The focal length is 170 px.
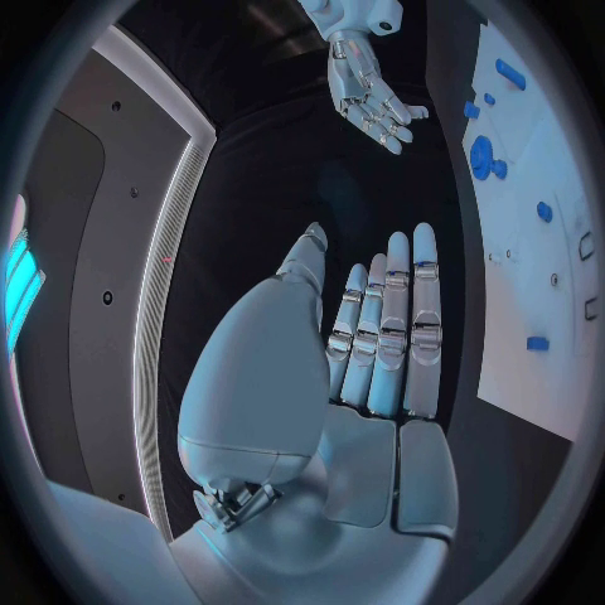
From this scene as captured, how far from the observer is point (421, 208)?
1.689 ft

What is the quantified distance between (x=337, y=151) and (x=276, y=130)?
0.445 m

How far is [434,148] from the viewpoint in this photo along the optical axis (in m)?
0.499

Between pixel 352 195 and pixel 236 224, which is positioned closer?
pixel 352 195

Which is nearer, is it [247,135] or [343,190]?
[343,190]

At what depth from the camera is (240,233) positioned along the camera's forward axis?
0.792 meters

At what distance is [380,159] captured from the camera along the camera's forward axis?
59.3 cm

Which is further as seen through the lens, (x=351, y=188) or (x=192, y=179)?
(x=192, y=179)

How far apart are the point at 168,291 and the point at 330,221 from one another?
3.678 feet

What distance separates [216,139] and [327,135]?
102.5 cm

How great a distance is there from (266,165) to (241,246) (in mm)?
386

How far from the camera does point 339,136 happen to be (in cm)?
66.9

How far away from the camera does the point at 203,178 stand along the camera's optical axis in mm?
1026

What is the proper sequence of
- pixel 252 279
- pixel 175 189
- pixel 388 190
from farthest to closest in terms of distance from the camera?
pixel 175 189, pixel 252 279, pixel 388 190

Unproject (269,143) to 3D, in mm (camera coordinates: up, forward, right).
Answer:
(748, 820, -215)

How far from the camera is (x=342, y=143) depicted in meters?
0.660

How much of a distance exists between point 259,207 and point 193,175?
786mm

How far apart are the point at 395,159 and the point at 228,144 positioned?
1.123 meters

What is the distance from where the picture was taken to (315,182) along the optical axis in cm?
68.2

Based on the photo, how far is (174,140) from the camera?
79.3 centimetres

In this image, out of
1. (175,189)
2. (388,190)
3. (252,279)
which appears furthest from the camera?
(175,189)

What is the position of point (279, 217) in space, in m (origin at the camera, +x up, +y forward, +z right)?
(0.306, 0.721, -0.119)

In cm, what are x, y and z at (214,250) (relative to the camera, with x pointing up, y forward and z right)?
(23.3, 84.5, -49.8)
